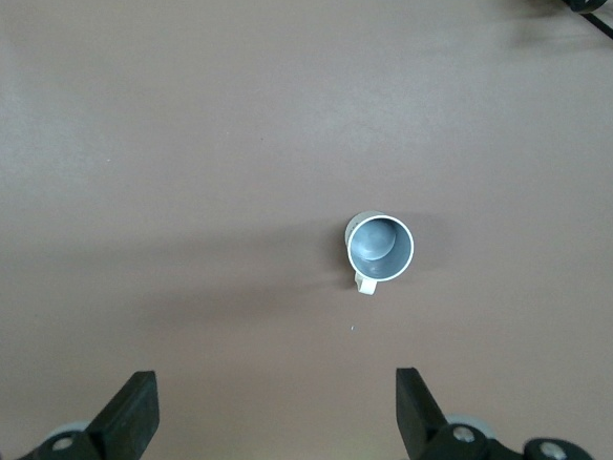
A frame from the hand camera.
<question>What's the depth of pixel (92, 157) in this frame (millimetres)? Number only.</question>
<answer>595</answer>
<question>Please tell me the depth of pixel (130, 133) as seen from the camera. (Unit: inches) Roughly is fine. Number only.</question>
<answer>23</answer>
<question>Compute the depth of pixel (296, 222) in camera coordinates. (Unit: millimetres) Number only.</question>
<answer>601</answer>
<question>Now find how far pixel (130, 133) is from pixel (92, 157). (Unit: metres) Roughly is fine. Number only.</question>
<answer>0.07</answer>
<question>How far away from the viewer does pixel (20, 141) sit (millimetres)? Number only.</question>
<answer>594</answer>
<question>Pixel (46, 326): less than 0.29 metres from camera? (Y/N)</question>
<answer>N</answer>
